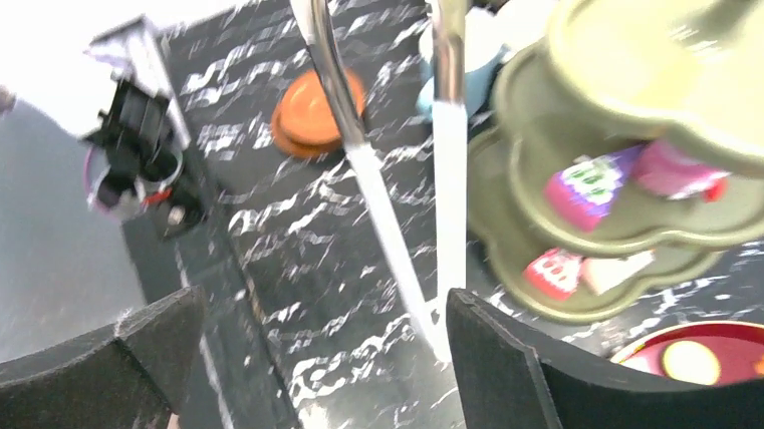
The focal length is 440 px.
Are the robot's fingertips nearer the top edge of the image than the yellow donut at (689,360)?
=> Yes.
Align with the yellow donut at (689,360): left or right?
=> From what I can see, right.
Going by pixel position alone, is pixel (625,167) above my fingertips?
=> Yes.
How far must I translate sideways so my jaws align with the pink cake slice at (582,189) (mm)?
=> For the pink cake slice at (582,189): 188 mm to the right.
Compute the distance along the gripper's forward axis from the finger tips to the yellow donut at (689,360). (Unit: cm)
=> Around 9.3 cm to go.
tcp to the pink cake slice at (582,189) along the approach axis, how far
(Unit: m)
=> 0.156 m ahead.
